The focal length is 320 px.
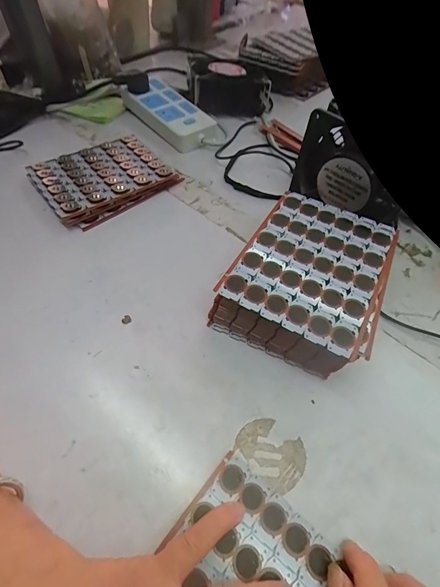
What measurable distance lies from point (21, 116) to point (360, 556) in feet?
2.067

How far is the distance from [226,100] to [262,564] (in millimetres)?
554

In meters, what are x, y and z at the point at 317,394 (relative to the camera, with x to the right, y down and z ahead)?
(0.083, 0.086, 0.273)

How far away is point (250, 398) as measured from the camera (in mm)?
269

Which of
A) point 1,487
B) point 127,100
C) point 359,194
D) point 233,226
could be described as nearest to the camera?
point 1,487

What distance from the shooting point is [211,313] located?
0.960ft

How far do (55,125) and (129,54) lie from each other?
10.48 inches

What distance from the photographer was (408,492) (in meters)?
0.236

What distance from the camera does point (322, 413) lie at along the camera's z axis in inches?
10.39

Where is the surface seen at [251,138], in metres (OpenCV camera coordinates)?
(0.047, -0.237, 0.490)

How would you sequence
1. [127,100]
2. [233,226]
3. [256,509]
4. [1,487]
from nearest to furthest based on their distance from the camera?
[1,487] → [256,509] → [233,226] → [127,100]

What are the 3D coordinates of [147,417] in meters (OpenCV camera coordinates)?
(-0.057, 0.098, 0.254)

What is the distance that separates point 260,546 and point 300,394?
0.110 m

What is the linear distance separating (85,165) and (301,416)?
0.381 meters

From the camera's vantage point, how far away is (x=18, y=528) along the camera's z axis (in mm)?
177

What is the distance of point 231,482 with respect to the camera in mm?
229

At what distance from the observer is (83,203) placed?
1.193ft

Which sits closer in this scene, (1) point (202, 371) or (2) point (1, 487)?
(2) point (1, 487)

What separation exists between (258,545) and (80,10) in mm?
688

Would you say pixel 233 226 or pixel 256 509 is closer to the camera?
pixel 256 509

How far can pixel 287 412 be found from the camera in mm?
264

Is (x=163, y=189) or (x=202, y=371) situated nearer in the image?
(x=202, y=371)

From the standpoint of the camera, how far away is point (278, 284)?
26.4cm
